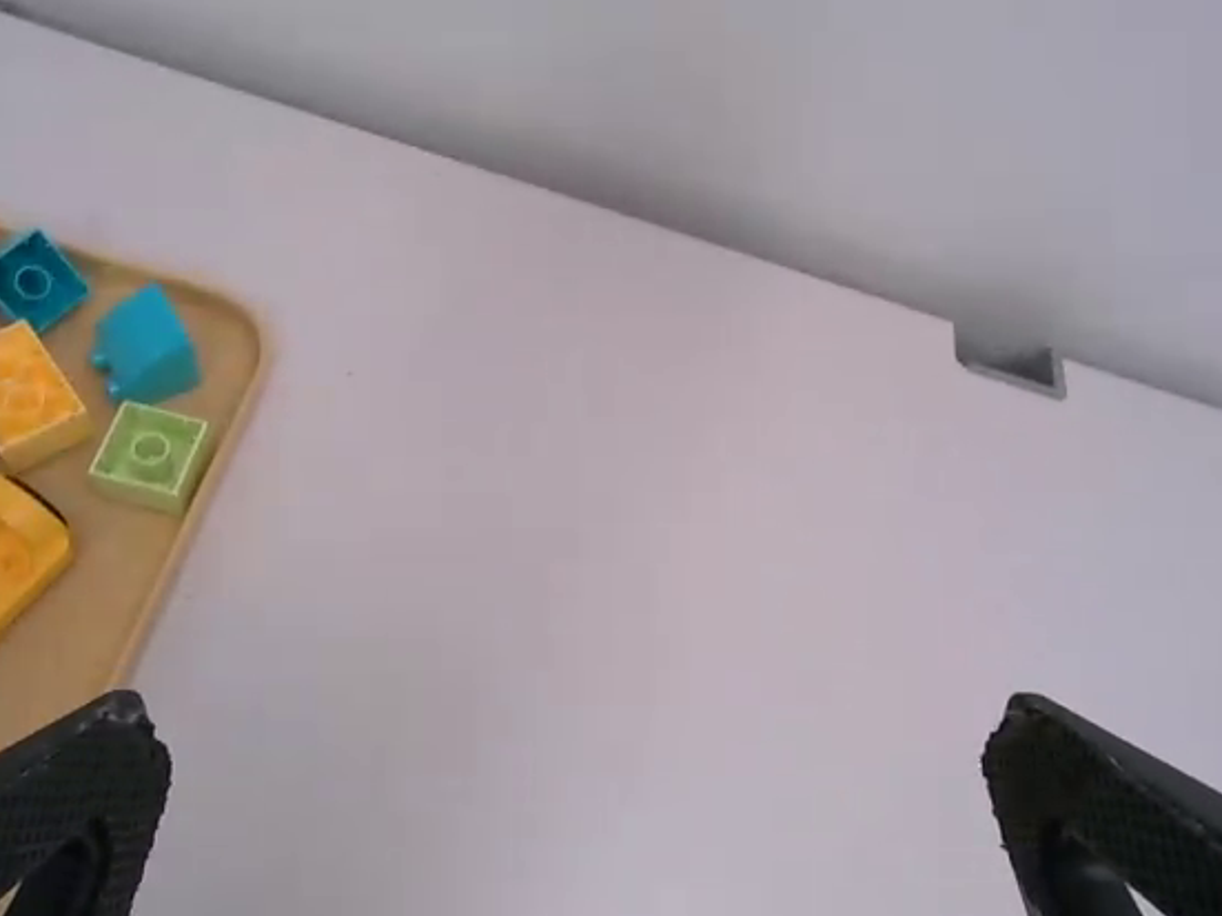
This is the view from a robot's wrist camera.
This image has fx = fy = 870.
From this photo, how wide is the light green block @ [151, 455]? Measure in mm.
roughly 37 mm

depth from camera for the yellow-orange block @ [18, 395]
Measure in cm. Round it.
roughly 32 cm

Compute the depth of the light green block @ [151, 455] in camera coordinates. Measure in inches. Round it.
roughly 13 in

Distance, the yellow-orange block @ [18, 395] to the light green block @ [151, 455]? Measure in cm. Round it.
roughly 5 cm

